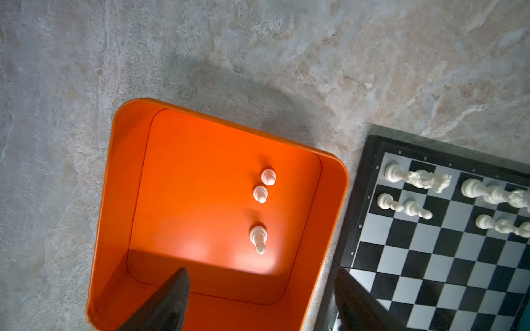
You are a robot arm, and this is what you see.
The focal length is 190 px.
Q: Do I correct left or right to get aligned with the white pawn @ (385, 200)?
A: right
Q: How big is the sideways gap from the hand to the orange tray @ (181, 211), and which way in cm? A rough figure will do. Leave out the unit. Positive means right.
A: -8
Q: gripper to the board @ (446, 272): go left or go right?
A: right
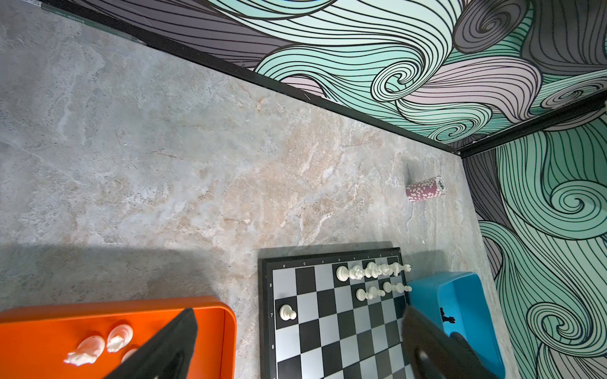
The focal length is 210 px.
Q: Do I correct left or right to get aligned with the board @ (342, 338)?
A: right
Q: How big is the sideways gap from the hand to the white pawn @ (287, 313), and which way in cm? A rough figure will do. Leave out the unit. Positive means right.
A: -1
